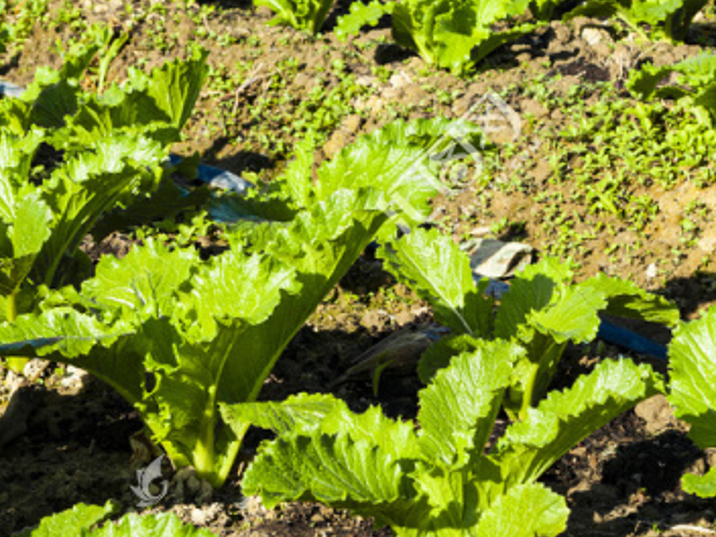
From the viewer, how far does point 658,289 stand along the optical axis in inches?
166

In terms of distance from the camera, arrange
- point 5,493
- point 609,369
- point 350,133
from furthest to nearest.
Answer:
1. point 350,133
2. point 5,493
3. point 609,369

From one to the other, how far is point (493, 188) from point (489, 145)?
0.81ft

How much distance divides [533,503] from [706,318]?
2.39ft

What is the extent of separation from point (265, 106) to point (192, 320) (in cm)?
251

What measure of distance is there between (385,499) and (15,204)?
1678 mm

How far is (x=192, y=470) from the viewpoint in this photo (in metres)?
3.35

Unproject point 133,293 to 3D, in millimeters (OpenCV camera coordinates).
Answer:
(-544, 59, 3347)

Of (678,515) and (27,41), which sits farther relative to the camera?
(27,41)

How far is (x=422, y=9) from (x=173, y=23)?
1411 millimetres

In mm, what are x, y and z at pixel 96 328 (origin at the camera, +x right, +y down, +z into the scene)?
(-582, 131, 3090)

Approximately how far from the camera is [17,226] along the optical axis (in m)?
3.65

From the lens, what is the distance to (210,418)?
325 cm

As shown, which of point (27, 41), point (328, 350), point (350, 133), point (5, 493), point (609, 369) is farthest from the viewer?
point (27, 41)

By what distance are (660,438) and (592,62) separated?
237cm

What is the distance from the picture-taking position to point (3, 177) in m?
3.91

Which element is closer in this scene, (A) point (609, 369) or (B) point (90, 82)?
(A) point (609, 369)

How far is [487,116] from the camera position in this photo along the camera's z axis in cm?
516

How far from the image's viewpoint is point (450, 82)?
544 centimetres

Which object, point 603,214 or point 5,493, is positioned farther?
point 603,214

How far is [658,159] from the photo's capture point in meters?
4.74

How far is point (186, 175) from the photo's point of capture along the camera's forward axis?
5037mm

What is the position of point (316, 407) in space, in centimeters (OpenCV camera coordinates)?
(-9, 31, 305)
